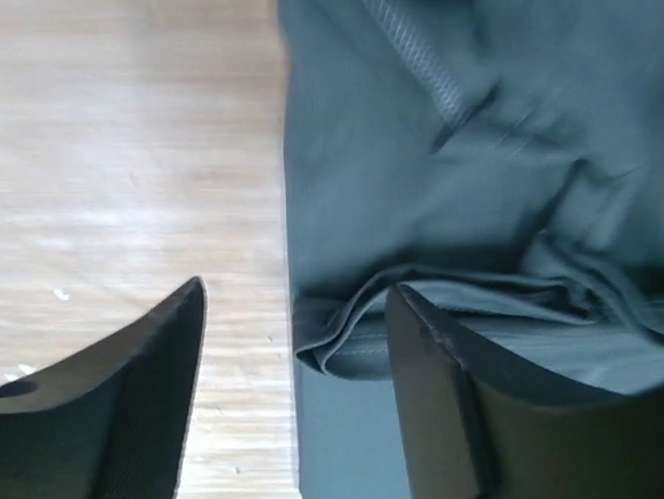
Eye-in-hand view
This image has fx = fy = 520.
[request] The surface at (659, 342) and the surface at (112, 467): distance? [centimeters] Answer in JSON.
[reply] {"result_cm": 20.8}
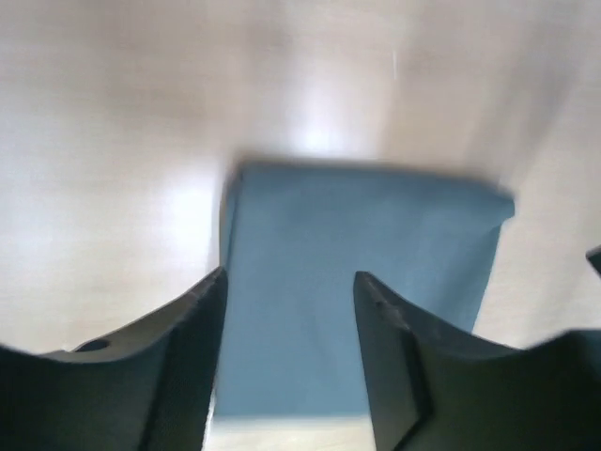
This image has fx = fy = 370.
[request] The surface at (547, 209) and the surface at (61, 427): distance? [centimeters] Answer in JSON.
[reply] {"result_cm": 35.1}
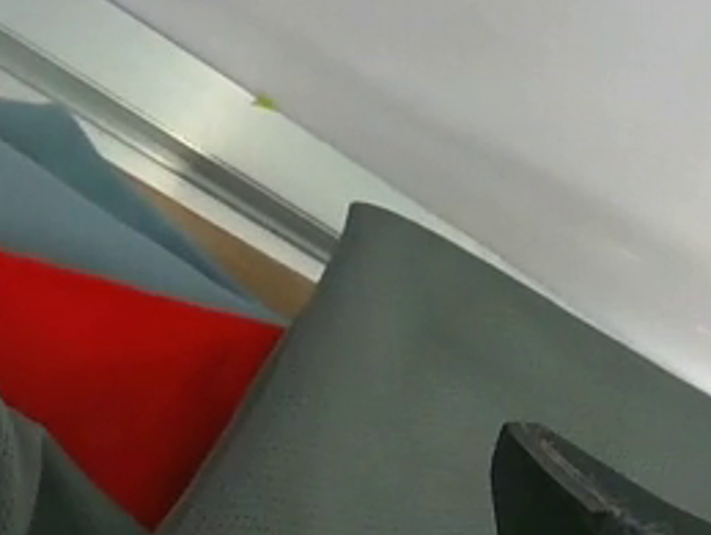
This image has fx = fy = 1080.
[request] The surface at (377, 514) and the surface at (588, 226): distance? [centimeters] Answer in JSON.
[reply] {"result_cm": 12.5}
